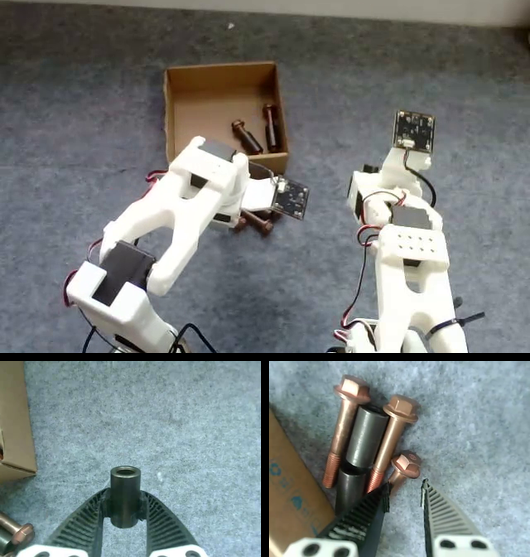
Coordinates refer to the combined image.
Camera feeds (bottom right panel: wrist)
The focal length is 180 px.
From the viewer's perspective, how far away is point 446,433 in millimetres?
116

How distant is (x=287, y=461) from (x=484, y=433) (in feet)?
0.400

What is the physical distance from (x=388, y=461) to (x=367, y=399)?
0.039m

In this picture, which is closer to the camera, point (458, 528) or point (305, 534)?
point (458, 528)

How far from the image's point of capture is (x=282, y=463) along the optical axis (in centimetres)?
10.7

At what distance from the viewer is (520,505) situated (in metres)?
0.136

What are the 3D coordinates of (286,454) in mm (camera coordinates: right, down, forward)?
(-69, -2, 113)

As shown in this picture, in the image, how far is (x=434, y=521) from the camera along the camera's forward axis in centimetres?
9.1

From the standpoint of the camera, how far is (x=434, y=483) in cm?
13.1

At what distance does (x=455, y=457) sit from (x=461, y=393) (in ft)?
0.132

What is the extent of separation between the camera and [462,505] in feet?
0.452

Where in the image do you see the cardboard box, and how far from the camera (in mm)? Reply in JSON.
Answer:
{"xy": [289, 508], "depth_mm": 102}

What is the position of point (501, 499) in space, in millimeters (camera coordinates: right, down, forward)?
(75, 29, 134)

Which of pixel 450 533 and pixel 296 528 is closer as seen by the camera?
pixel 450 533

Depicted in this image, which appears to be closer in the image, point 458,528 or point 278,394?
point 458,528

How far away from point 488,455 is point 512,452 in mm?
16

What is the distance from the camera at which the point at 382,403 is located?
0.359ft

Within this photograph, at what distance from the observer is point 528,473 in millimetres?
126
